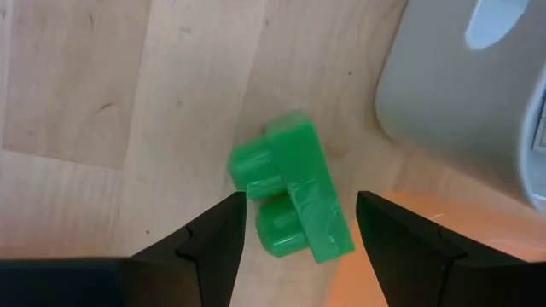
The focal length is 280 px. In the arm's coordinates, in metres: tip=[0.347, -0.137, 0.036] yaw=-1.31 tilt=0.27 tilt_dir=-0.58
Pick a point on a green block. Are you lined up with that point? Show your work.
Green block: at (294, 192)
Where the gripper would land: (297, 198)
Error right in the image ~ -0.001 m
Error up in the image ~ 0.002 m
Image right, in the arm's axes = (cos(yaw), sin(yaw)) = (cos(-1.31), sin(-1.31)) = (0.258, -0.966)
Image up, in the arm's axes = (-sin(yaw), cos(yaw)) = (0.966, 0.258)
Move = error right * image right + error up * image up = -0.001 * (0.258, -0.966) + 0.002 * (0.966, 0.258) = (0.002, 0.001) m
Target = tip + move = (0.347, -0.137) + (0.002, 0.001) = (0.349, -0.136) m
Distance to move = sqrt(0.002**2 + 0.001**2) = 0.002 m
Lined up (within 0.02 m)? 0.002 < 0.02, so yes
